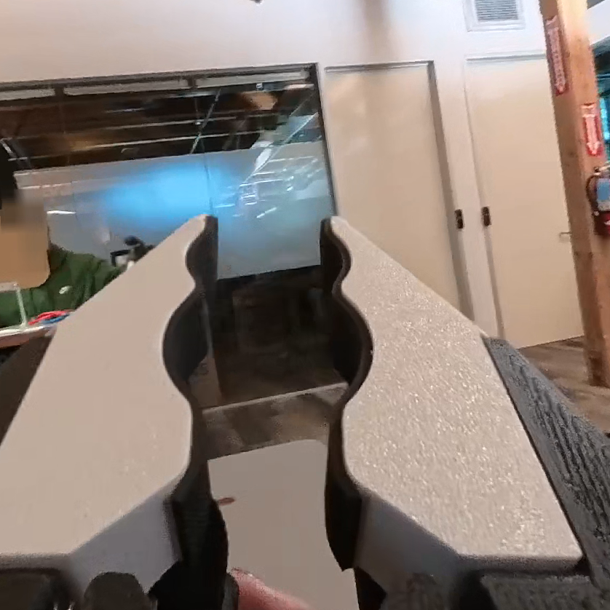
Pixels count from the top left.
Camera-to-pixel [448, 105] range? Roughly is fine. 4.6 meters
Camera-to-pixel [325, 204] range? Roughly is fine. 4.4 meters
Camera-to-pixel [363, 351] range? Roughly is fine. 0.1 meters
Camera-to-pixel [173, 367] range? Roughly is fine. 0.1 meters
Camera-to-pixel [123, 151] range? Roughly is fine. 4.0 meters
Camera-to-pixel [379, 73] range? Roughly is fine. 4.5 meters
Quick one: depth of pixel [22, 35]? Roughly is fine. 3.7 meters
